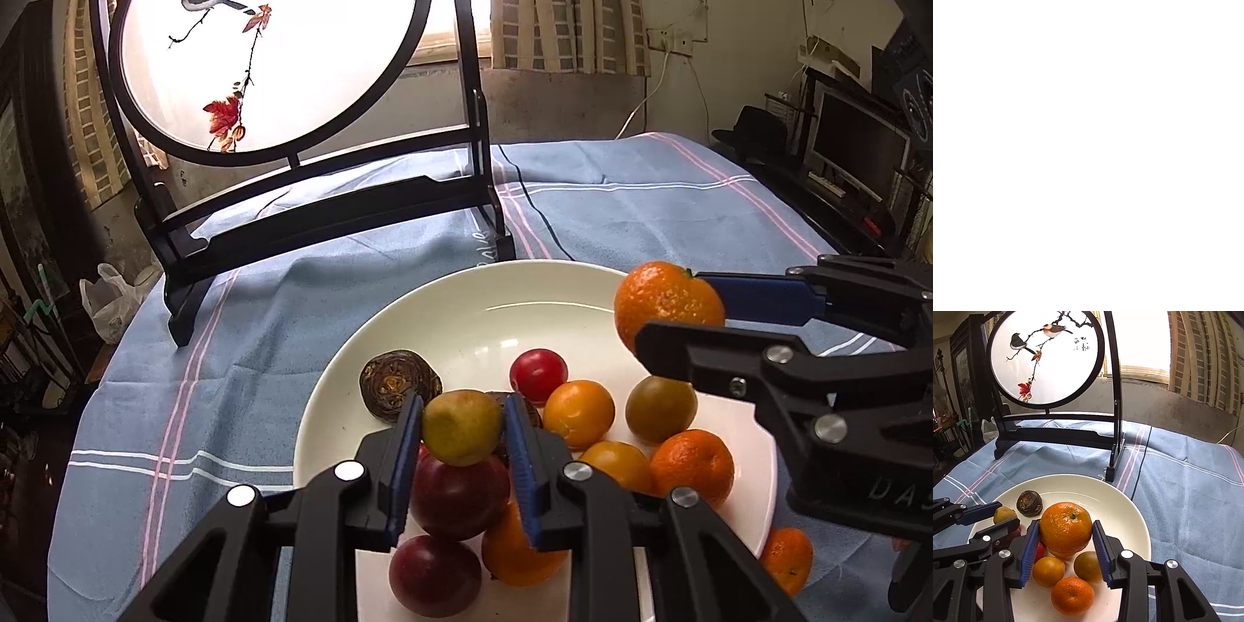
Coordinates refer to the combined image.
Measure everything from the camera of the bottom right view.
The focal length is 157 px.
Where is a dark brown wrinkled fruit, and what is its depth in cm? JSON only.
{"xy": [1029, 506], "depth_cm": 24.2}
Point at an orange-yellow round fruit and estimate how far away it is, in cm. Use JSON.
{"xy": [1049, 571], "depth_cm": 15.1}
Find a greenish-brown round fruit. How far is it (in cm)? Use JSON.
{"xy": [1087, 566], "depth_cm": 15.2}
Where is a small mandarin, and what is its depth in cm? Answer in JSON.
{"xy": [1072, 595], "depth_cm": 12.4}
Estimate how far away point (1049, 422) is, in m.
0.56
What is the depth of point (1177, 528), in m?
0.20
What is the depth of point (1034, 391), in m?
0.32
